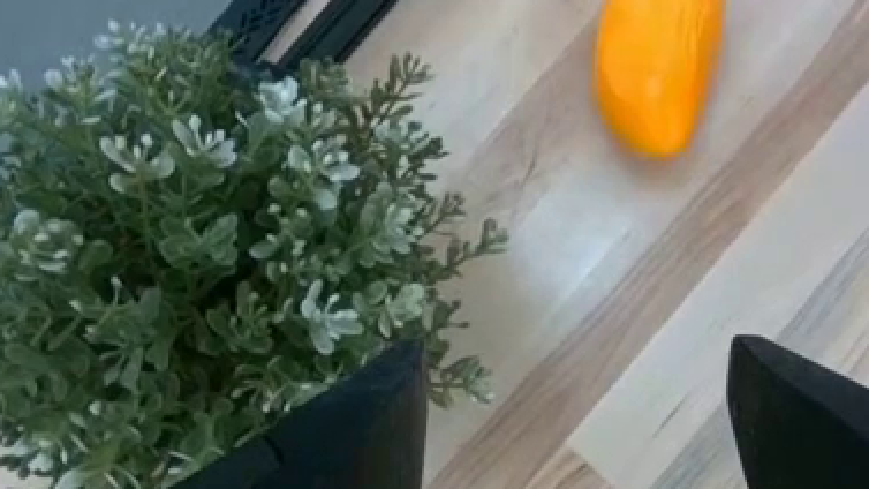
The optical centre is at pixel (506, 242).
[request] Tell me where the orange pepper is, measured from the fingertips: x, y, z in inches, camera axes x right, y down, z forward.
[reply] (2.4, -4.7, 9.2)
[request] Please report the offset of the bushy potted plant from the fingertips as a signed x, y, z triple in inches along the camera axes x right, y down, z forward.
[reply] (-3.6, -1.0, 3.7)
